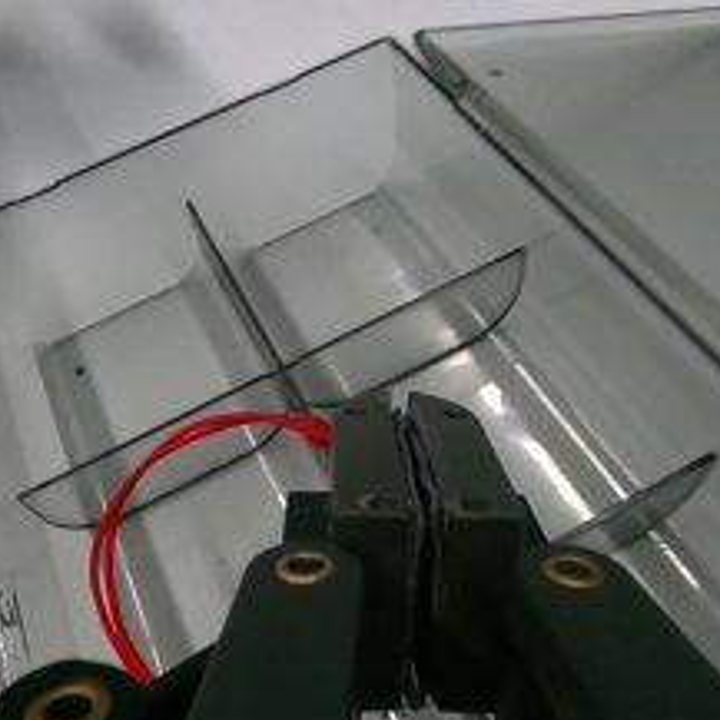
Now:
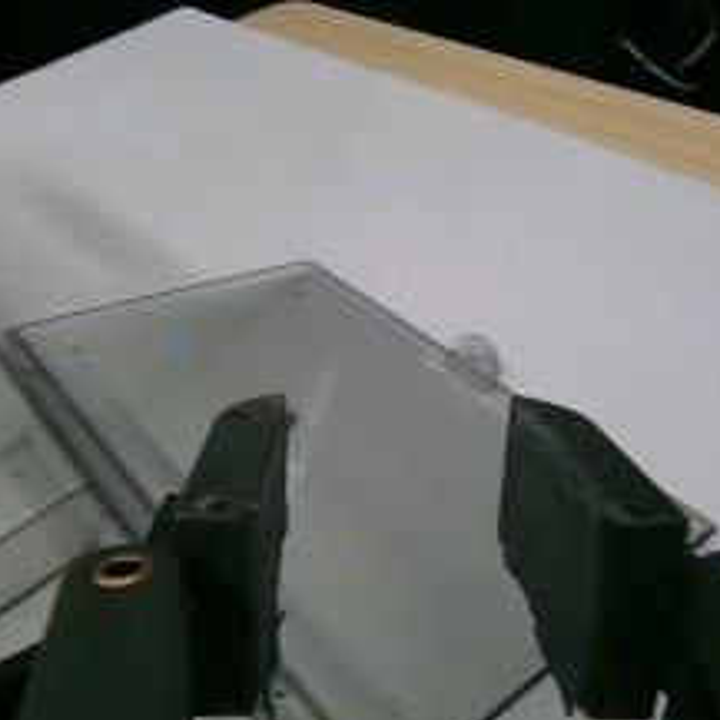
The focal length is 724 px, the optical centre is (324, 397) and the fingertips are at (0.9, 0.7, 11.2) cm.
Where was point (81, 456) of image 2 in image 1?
[551, 190]
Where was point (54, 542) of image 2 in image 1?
[446, 324]
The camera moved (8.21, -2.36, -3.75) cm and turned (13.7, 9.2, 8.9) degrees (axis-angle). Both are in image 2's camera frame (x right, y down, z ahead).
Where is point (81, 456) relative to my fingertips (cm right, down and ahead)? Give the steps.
Same point in image 1: (551, 190)
Lens distortion: small
With the camera's turn undone = (551, 190) rotated by (-13.7, -9.2, -8.9) degrees = (403, 351)
Shift in x = 403 - 81 = 322 px
Pixels from centre = 403 - 324 = 79 px
Depth = (focal length * move right - pixels from centre * move ahead) / shift = (724 * 8.21 - 79 * (-3.75)) / 322 = (5944.04 - (-296.25)) / 322 = 6240.29 / 322 = 19.4 cm
Right of the camera = (x - centre x) * depth / focal length = (81 - 324) * 19.4 / 724 = -6.5 cm
Down from the camera = (y - centre y) * depth / focal length = (456 - 397) * 19.4 / 724 = 1.6 cm
From the fingertips = (right, down, depth) - fingertips = (-6.5, 1.6, 19.4) - (0.9, 0.7, 11.2) = (-7.4, 0.9, 8.2) cm
Between the fingers? no
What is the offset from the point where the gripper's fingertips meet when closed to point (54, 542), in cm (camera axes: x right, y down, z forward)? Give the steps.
Same point in image 1: (446, 324)
Lens distortion: small
With the camera's turn undone = (446, 324) rotated by (-13.7, -9.2, -8.9) degrees = (330, 489)
Shift in x = 330 - 54 = 276 px
Pixels from centre = 330 - 324 = 6 px
Depth = (focal length * move right - pixels from centre * move ahead) / shift = (724 * 8.21 - 6 * (-3.75)) / 276 = (5944.04 - (-22.5)) / 276 = 5966.54 / 276 = 21.6 cm
Right of the camera = (x - centre x) * depth / focal length = (54 - 324) * 21.6 / 724 = -8.1 cm
Down from the camera = (y - centre y) * depth / focal length = (542 - 397) * 21.6 / 724 = 4.3 cm
From the fingertips = (right, down, depth) - fingertips = (-8.1, 4.3, 21.6) - (0.9, 0.7, 11.2) = (-9.0, 3.6, 10.4) cm
Between the fingers? no
